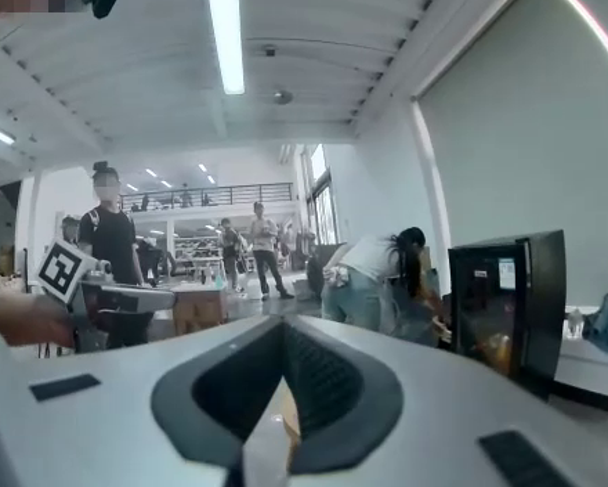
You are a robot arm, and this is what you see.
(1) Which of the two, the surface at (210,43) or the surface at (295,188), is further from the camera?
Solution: The surface at (295,188)
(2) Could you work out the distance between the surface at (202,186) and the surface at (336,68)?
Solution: ~3.80 m
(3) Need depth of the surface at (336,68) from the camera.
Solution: ~1.75 m
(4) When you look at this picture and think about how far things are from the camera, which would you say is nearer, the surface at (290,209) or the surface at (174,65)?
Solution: The surface at (174,65)
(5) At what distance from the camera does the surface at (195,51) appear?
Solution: ~1.24 m
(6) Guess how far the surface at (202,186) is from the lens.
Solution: ~4.34 m
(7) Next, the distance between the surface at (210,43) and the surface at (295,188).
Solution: ~3.81 m
